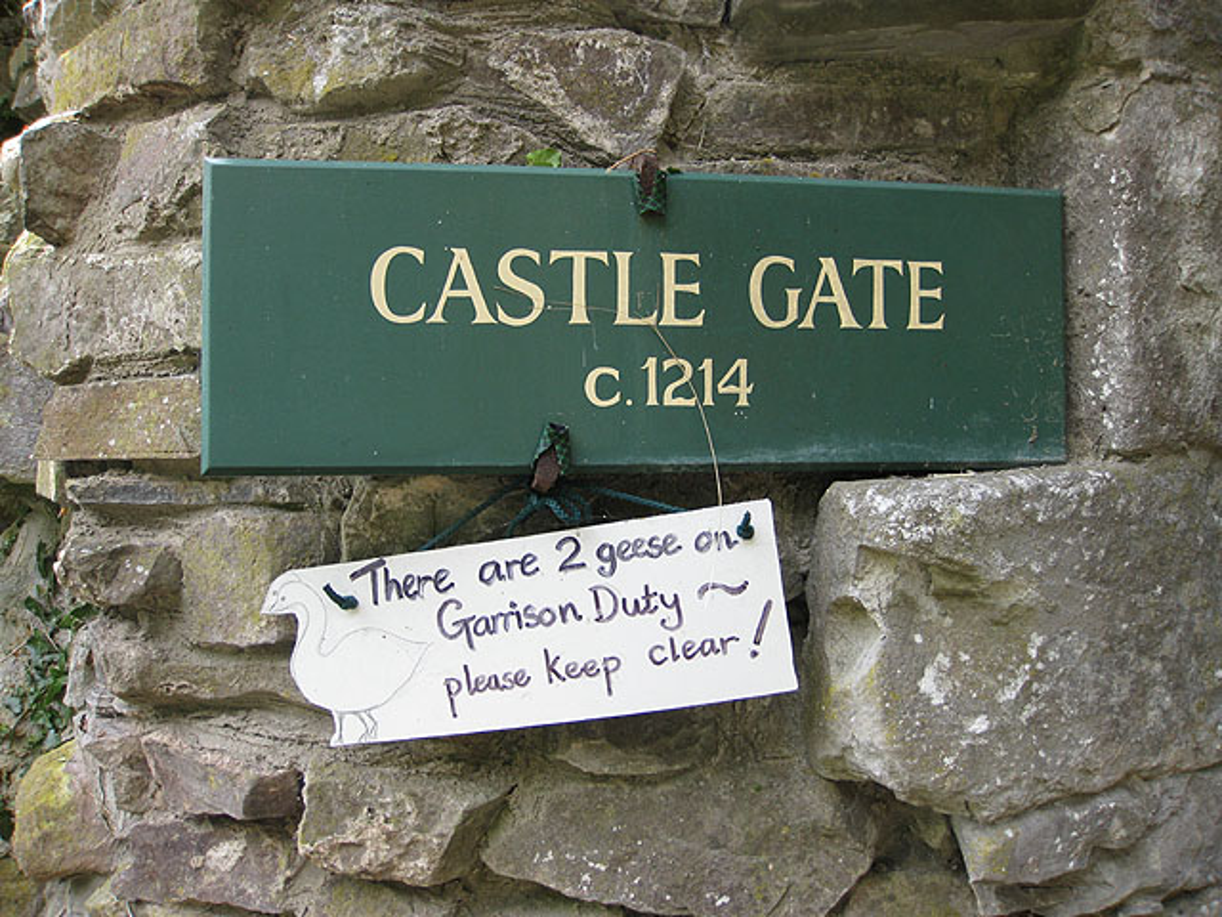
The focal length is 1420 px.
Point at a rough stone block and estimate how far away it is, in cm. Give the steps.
Location: (1016, 631)
Opposite edges: (810, 673), (1219, 593)
Span in the image = √((1219 - 810)² + (673 - 593)²) = 417 px
Actual span ≈ 26.7 cm
Depth = focal length · actual span / span in the image = 1420 · 26.7 / 417 = 90.9 cm
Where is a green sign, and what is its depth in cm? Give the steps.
Location: (623, 321)
Opposite edges: (210, 314), (1058, 329)
Span in the image = √((1058 - 210)² + (329 - 314)²) = 848 px
Actual span ≈ 55.6 cm
Depth = focal length · actual span / span in the image = 1420 · 55.6 / 848 = 93.1 cm
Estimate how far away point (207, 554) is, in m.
1.002
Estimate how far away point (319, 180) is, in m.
0.920
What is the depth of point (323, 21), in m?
0.995
